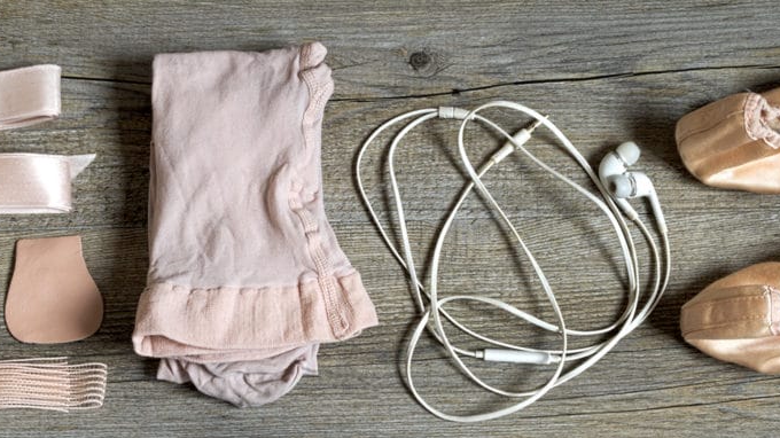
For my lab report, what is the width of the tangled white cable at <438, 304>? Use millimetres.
152
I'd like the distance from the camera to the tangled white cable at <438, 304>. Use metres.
0.612
